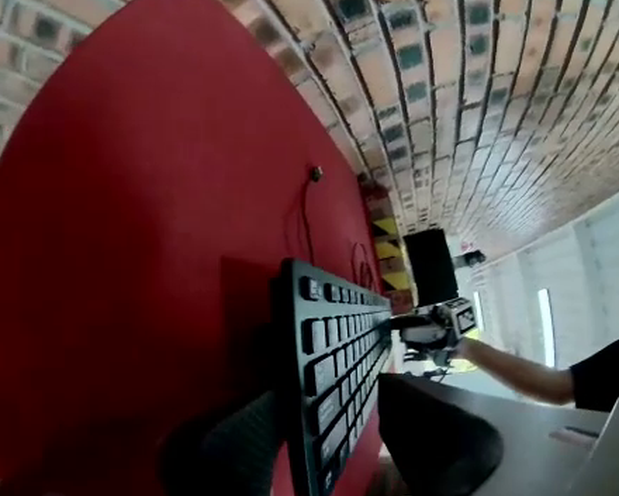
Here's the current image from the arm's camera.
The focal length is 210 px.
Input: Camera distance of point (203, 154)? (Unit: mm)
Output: 124 mm
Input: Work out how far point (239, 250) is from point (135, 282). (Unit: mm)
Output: 66 mm
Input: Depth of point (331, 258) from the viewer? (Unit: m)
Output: 0.268 m
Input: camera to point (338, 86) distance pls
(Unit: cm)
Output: 32.7 cm
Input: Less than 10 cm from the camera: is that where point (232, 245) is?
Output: no
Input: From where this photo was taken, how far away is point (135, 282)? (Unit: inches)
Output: 2.9 in
